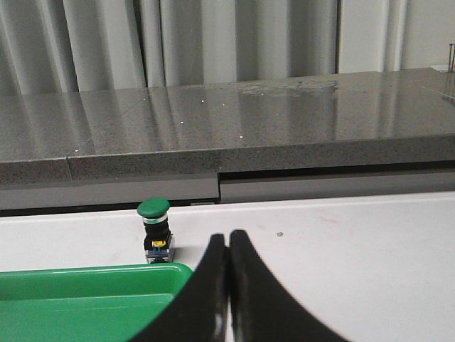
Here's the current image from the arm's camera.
1. Is the green button at (151, 208) leftward or rightward of the gripper?
Options: left | right
left
2. How much farther forward along the approach axis is the green button at (151, 208) than the fingertips?
Options: 0.167 m | 0.269 m | 0.696 m | 0.433 m
0.269 m
